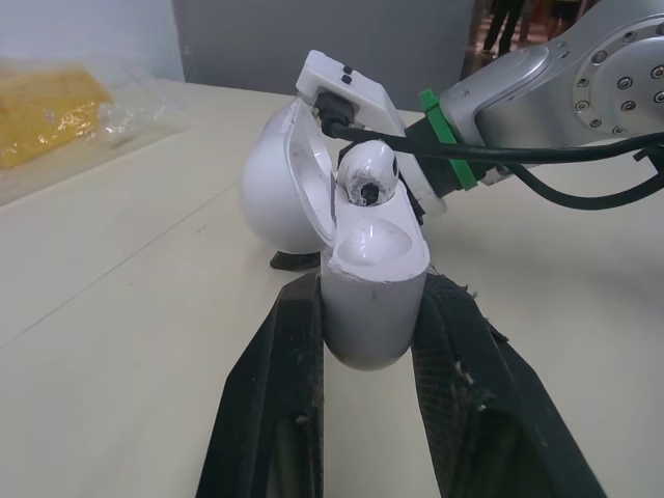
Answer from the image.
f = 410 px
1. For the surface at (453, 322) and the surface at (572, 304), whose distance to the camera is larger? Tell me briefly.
the surface at (572, 304)
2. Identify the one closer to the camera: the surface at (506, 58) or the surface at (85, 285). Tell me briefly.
The surface at (506, 58) is closer to the camera.
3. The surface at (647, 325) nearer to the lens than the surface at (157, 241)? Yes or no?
yes
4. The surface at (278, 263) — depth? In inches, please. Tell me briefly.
Somewhere near 10.8 inches.
